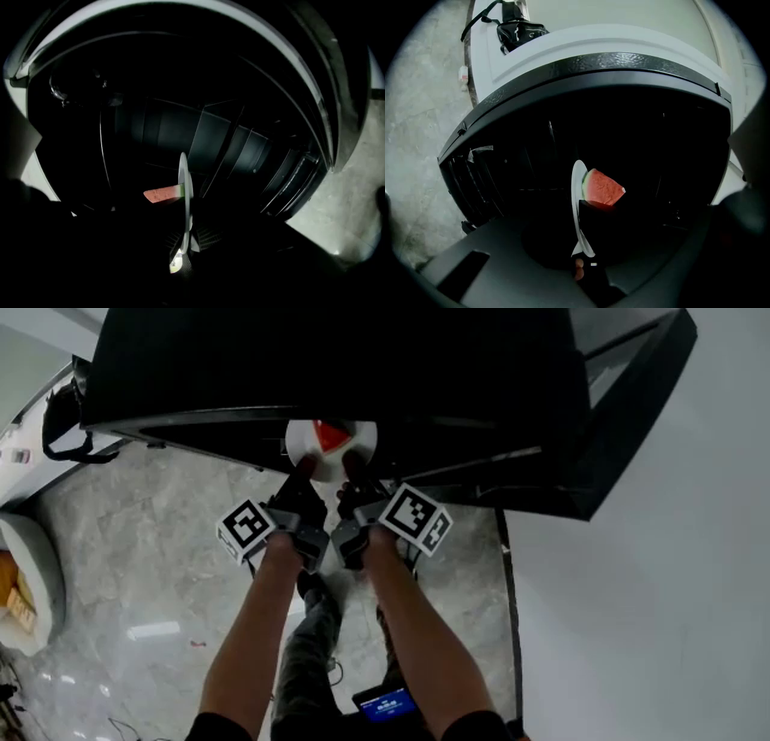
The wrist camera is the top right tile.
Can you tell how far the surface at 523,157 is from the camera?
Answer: 377 mm
